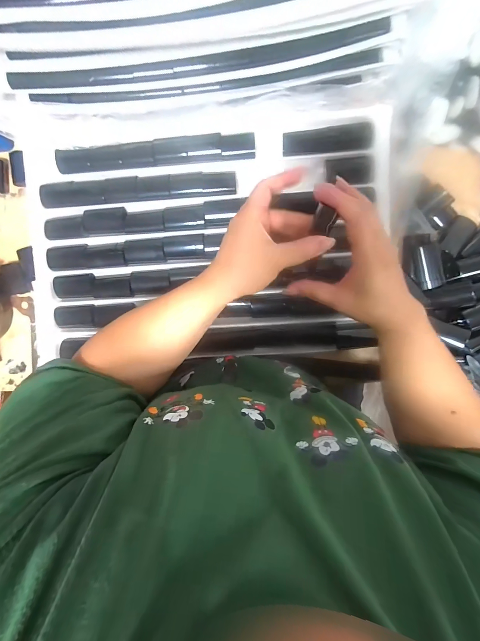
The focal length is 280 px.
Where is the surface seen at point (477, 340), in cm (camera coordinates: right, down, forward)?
(31.1, 2.6, 37.0)

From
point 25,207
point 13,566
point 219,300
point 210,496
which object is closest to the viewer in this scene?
point 13,566

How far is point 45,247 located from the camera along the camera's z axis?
0.41 meters

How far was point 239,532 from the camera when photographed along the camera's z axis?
0.17 m

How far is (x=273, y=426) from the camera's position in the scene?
25.0cm

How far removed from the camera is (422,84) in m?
0.33

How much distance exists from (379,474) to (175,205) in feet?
1.26

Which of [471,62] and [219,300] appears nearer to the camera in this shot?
[219,300]

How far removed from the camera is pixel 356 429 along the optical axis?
25.9cm

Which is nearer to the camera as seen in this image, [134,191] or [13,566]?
[13,566]

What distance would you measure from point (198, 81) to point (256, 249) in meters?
0.25

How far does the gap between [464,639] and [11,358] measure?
58.1 cm

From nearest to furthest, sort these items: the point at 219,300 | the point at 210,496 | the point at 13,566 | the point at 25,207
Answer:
the point at 13,566, the point at 210,496, the point at 219,300, the point at 25,207

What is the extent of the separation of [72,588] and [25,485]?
0.205ft

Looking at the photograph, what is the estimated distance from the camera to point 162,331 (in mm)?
284

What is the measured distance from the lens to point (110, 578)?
0.457 ft

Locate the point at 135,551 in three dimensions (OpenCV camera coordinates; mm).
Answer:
(-56, 122, 150)

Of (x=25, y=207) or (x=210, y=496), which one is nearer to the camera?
(x=210, y=496)

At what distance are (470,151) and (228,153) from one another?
325 millimetres

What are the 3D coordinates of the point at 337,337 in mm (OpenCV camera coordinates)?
(135, 23, 392)

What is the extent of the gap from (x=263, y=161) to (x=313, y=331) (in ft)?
0.81

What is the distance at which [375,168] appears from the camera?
38.2 cm

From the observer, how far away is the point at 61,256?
0.41 meters
